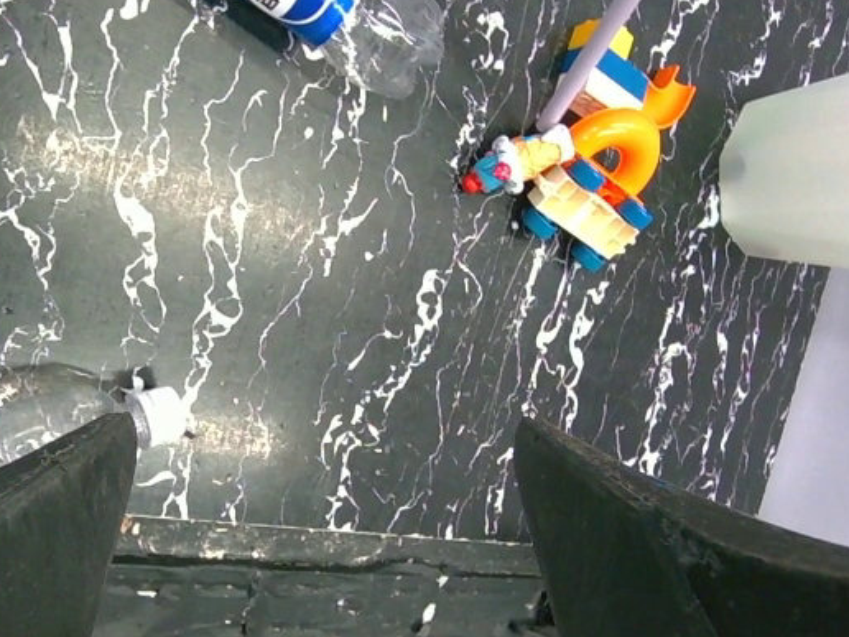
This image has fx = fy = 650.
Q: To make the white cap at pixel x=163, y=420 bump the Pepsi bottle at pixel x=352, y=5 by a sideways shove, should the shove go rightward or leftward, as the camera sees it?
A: rightward
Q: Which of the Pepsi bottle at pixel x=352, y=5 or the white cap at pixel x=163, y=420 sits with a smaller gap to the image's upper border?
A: the Pepsi bottle
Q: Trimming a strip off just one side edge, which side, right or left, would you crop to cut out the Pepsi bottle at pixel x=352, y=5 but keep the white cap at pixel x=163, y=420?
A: right
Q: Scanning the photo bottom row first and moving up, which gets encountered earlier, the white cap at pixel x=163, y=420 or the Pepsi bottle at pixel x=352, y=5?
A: the white cap
